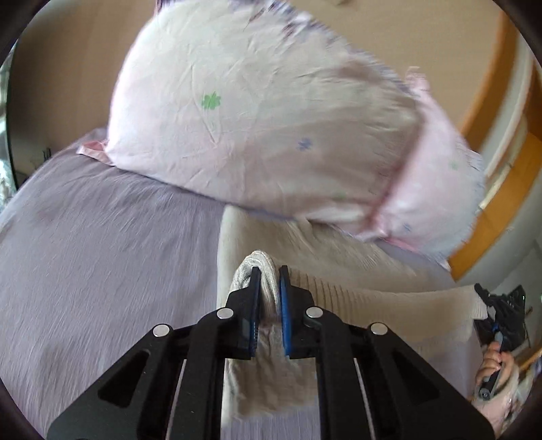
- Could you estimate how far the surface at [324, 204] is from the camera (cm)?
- 34.0 centimeters
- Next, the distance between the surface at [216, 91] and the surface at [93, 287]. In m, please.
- 0.262 meters
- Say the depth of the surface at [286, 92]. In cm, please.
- 22.7 centimeters
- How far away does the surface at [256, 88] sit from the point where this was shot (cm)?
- 22.1 centimeters
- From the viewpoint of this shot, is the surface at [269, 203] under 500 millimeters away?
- Yes
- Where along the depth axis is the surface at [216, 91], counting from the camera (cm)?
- 21.9 centimeters
